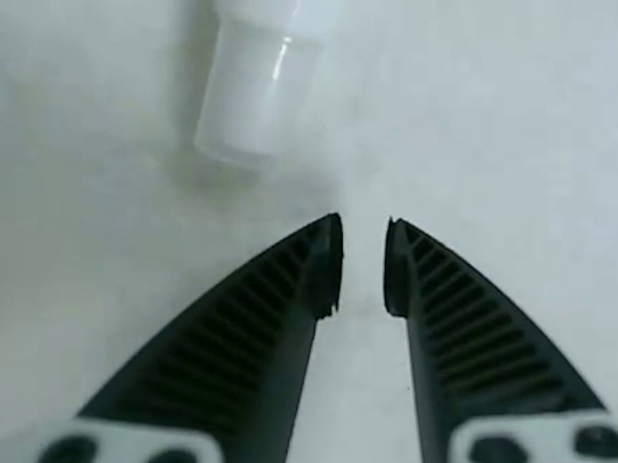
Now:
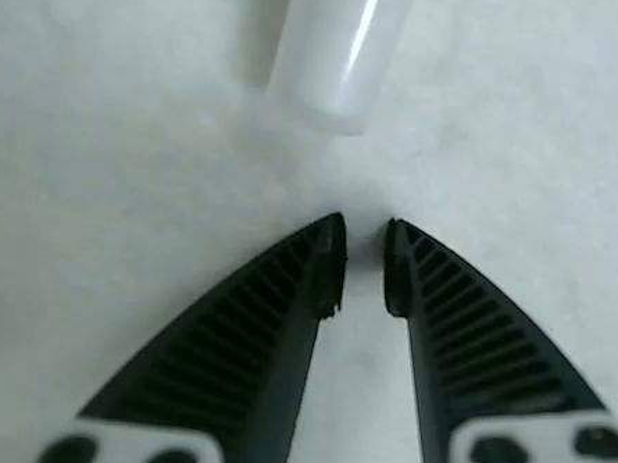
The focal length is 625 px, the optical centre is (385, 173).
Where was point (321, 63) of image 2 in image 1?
[241, 110]
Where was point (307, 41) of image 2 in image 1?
[229, 91]
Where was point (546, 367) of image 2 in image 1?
on the gripper
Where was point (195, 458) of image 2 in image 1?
on the gripper
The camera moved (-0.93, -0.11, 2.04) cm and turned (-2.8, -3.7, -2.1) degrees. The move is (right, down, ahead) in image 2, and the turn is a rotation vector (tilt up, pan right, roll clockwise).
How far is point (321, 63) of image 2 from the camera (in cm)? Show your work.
In image 1: (241, 110)
Lens distortion: small
Without the rotation = (241, 110) rotated by (2.8, 3.7, 2.1) degrees = (285, 75)
Parallax in x = 285 − 321 = -36 px
Pixels from centre = 285 − 385 = -100 px
Depth = (focal length × move right − pixels from centre × move ahead) ÷ parallax = (625 × (-0.93) − (-100) × 2.04) ÷ (-36) = (-581.25 − (-204)) ÷ (-36) = -377.25 ÷ (-36) = 10.5 cm
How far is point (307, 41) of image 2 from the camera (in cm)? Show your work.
In image 1: (229, 91)
Lens distortion: small
Without the rotation = (229, 91) rotated by (2.8, 3.7, 2.1) degrees = (274, 56)
Parallax in x = 274 − 307 = -33 px
Pixels from centre = 274 − 385 = -111 px
Depth = (focal length × move right − pixels from centre × move ahead) ÷ parallax = (625 × (-0.93) − (-111) × 2.04) ÷ (-33) = (-581.25 − (-226.44)) ÷ (-33) = -354.81 ÷ (-33) = 10.8 cm
